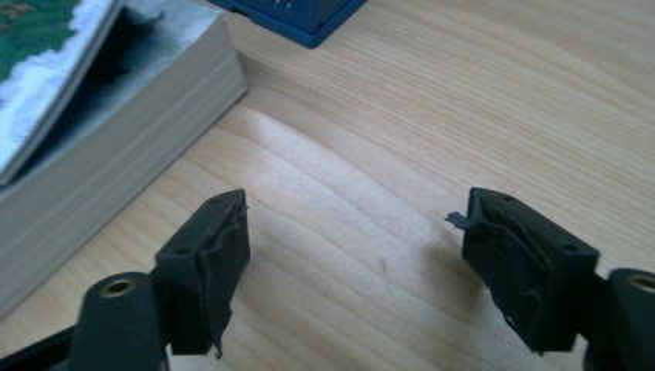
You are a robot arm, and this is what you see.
Operator: The surface at x=116, y=105 to the book @ x=99, y=146, how far?
Robot: 0.012 metres
Operator: In this picture, how far from the camera is the surface at x=419, y=347?
(a) 0.042 metres
(b) 0.092 metres
(c) 0.062 metres
Robot: b
Operator: How far off is the book @ x=99, y=146 from whoever took this picture?
(a) 0.045 metres
(b) 0.094 metres
Robot: b
